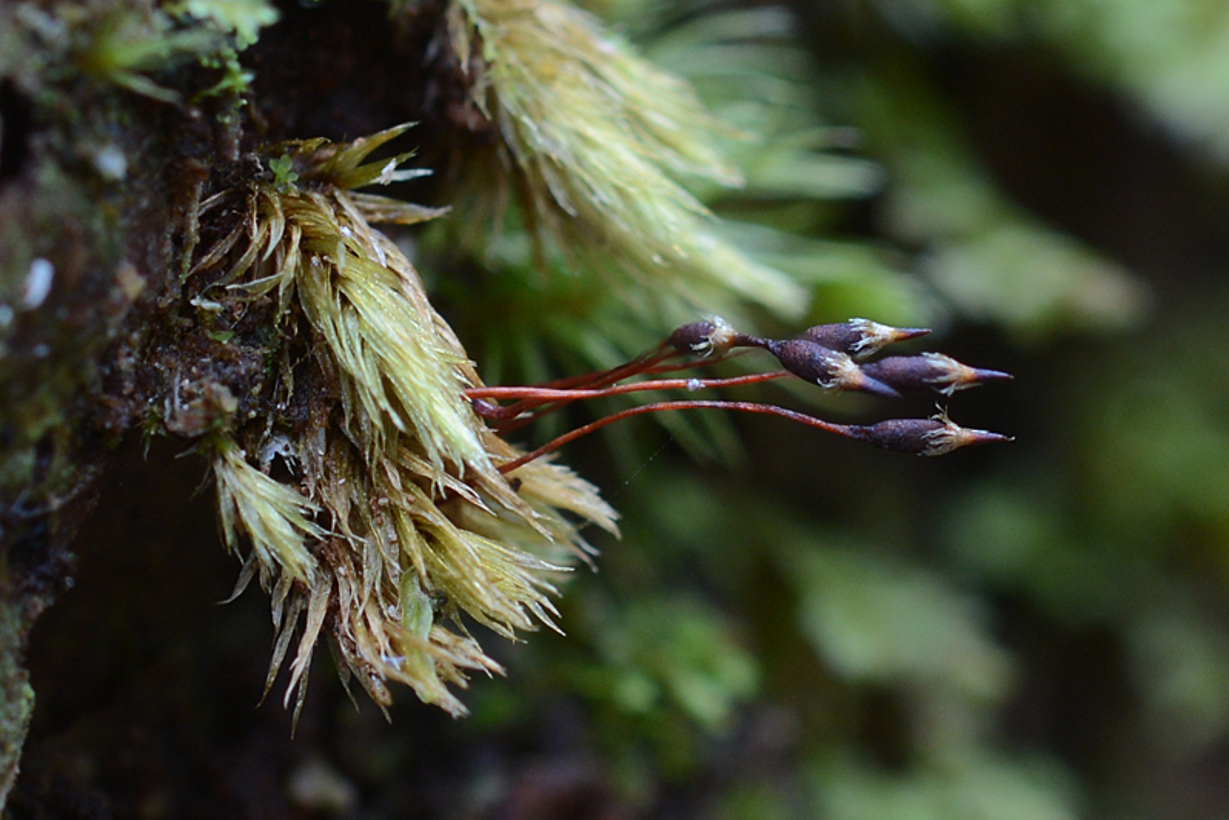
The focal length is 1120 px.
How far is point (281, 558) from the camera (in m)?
0.026
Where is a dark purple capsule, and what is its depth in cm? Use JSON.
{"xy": [923, 436], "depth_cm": 2.6}
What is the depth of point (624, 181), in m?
0.031
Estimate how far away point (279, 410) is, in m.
0.028
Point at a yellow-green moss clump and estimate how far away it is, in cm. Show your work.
Location: (375, 443)
Endpoints: (277, 151), (462, 711)
Apparent size = √((462 − 277)² + (711 − 151)²) = 590 px
Real size ≈ 1.5 cm
Distance = focal length × real size / apparent size = 1120 × 1.5 / 590 = 2.8 cm
